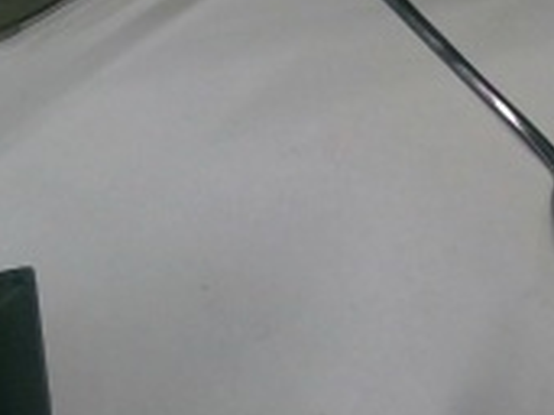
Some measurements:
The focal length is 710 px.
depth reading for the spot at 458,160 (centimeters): 20
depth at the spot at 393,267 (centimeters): 17
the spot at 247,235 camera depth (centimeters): 17
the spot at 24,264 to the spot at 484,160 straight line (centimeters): 13
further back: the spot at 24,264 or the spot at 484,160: spot at 484,160
